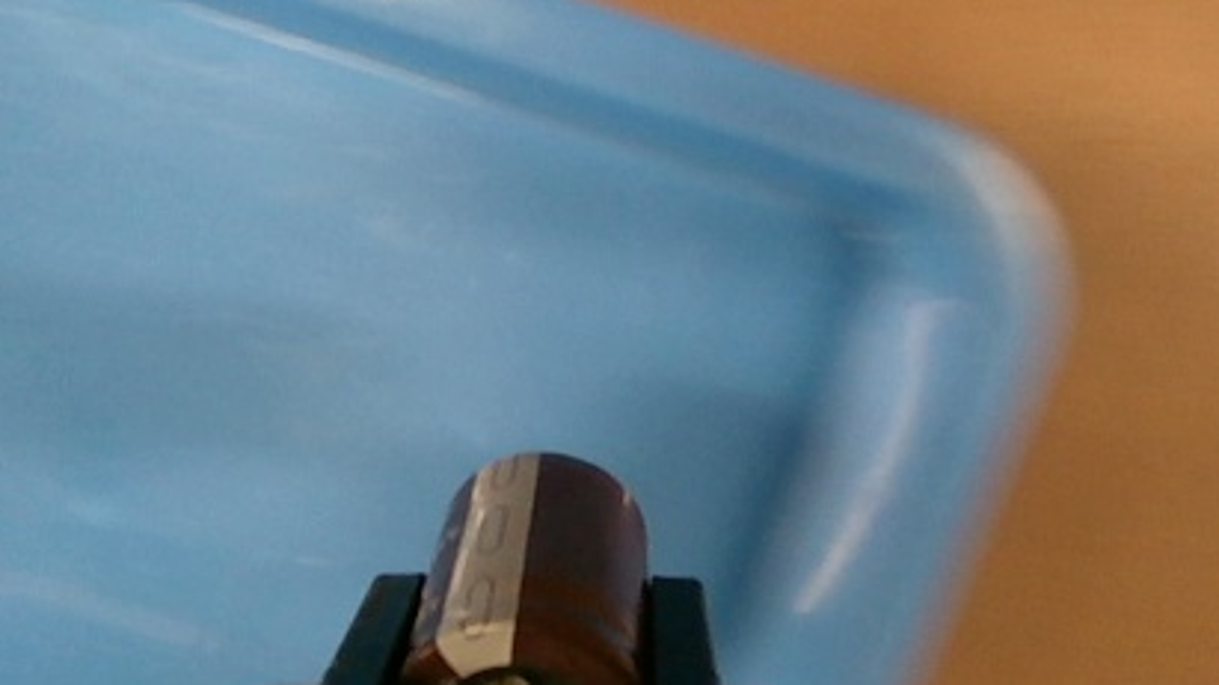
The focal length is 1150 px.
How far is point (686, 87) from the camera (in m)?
0.20
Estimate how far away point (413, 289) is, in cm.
23.5
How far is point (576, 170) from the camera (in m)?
0.23
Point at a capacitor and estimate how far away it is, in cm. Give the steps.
Location: (526, 644)
Edge pixels: (411, 650), (642, 640)
Apparent size = sqrt((642 - 411)^2 + (650 - 640)^2) = 231 px
Physical size ≈ 2.7 cm
Depth = focal length * physical size / apparent size = 1150 * 2.7 / 231 = 13.4 cm
